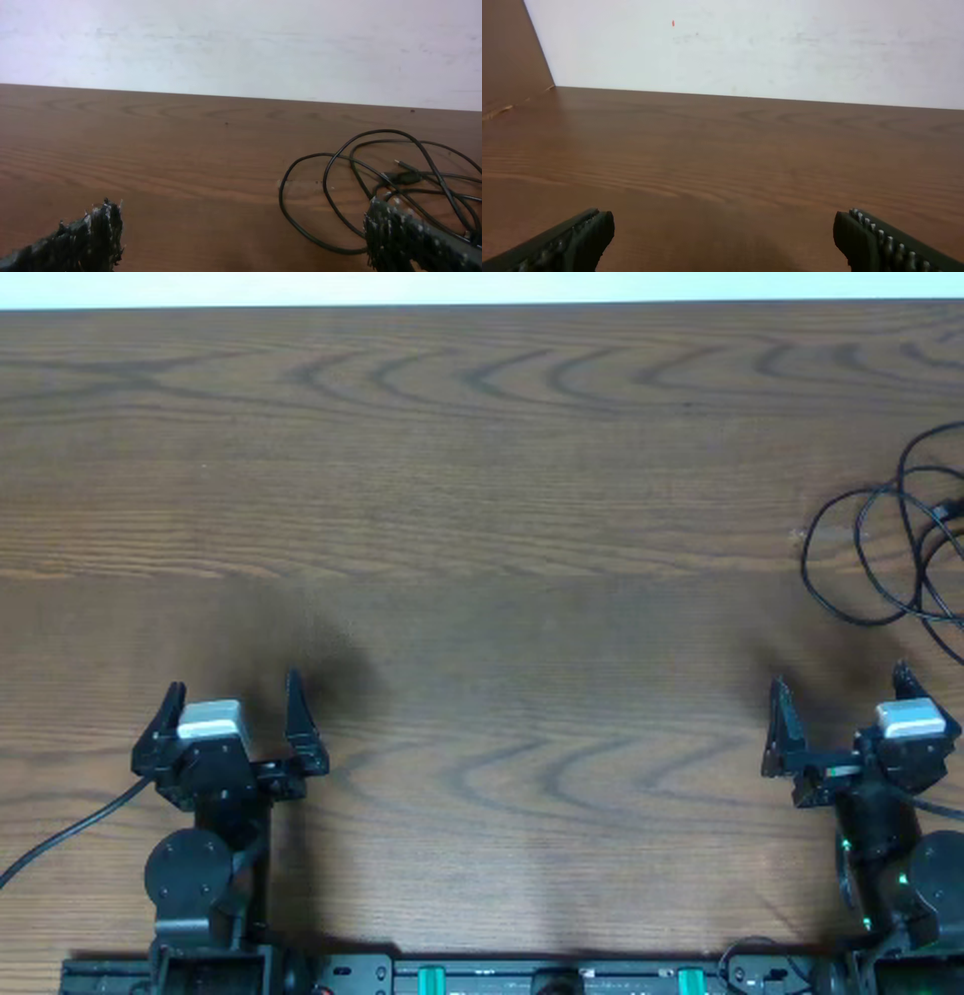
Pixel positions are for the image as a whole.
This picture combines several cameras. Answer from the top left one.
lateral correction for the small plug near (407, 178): right
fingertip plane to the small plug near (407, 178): 9.0in
